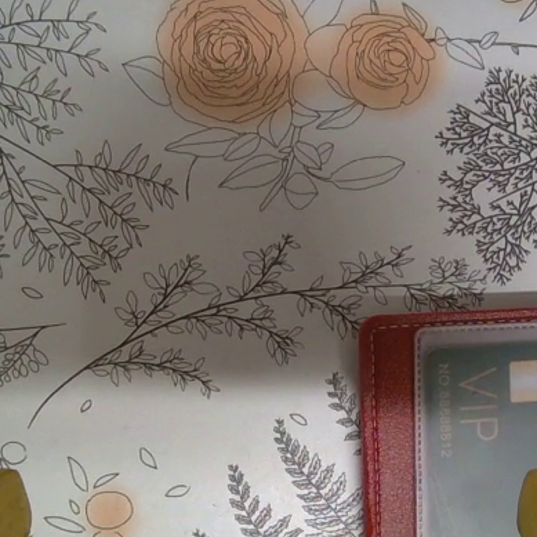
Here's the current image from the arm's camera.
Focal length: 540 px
The lateral move that lines the hand up with the small orange flower @ 376,58 is 2 cm to the right.
In the pointing direction, the distance still to close between the jaws and the black credit card is 5 cm.
The left-right offset of the black credit card with respect to the end effector is 6 cm to the right.
Projected onto the approach axis, the distance from the fingertips to the small orange flower @ 376,58 comes to 9 cm.
Aligning the fingers with the small orange flower @ 376,58, as seen in the wrist camera, takes a vertical move of 7 cm up.
Along the gripper's pointing direction, the red card holder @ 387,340 lies ahead of the fingertips by 5 cm.
